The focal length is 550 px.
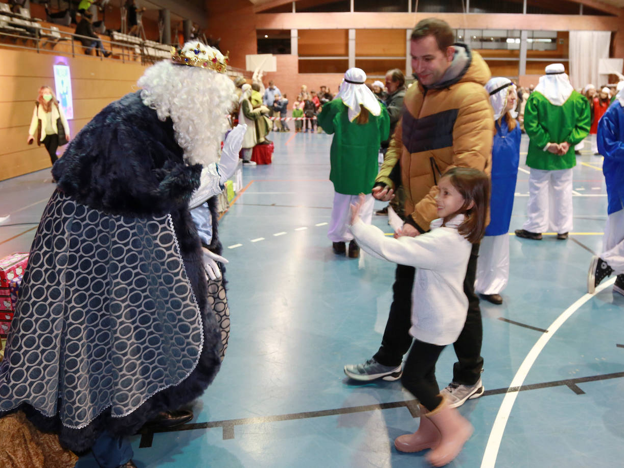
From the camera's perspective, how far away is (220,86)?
7.18ft

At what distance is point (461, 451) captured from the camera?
2.50 m

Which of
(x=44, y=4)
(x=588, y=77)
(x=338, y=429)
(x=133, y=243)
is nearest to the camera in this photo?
(x=133, y=243)

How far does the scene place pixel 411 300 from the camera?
271cm

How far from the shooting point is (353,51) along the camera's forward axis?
3031 cm

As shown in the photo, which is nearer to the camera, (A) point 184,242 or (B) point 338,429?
(A) point 184,242

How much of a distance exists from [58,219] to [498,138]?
10.2ft

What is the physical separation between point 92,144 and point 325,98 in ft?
63.2

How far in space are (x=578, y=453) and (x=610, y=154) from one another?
250 cm

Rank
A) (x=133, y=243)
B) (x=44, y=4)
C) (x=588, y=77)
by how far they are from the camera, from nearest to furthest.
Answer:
1. (x=133, y=243)
2. (x=44, y=4)
3. (x=588, y=77)

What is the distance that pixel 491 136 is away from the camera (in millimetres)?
2427

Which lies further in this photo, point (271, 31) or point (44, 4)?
point (271, 31)

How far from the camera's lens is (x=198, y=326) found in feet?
7.11

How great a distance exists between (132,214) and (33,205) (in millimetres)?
6815

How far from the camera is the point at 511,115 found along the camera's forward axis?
13.4ft

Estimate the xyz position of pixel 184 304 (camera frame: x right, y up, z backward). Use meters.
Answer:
(-0.49, -0.27, -2.12)

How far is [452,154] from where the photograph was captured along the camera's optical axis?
8.15 feet

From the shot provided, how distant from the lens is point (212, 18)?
1179 inches

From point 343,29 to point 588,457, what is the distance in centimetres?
3247

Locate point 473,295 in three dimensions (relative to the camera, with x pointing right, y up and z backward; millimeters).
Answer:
(782, -296, -2633)

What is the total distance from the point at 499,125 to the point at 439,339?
2277mm

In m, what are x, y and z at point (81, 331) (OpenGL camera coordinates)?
(-0.85, -0.36, -2.03)

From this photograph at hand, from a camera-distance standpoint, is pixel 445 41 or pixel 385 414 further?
pixel 385 414
